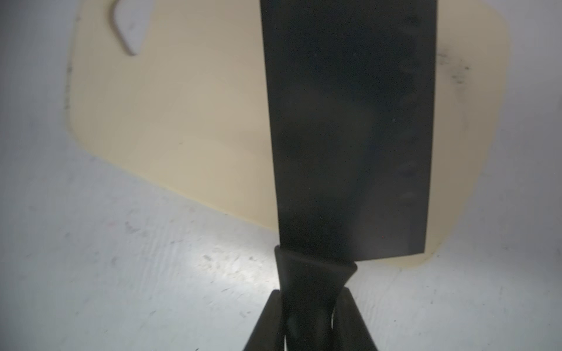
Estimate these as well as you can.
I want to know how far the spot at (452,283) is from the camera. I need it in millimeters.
152 millimeters.

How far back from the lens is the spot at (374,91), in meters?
0.081 meters.

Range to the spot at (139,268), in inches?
5.7 inches.

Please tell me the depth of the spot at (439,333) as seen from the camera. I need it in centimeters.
15.3 centimeters.

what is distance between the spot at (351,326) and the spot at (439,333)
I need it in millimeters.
147 millimeters.

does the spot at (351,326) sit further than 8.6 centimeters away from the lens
No.

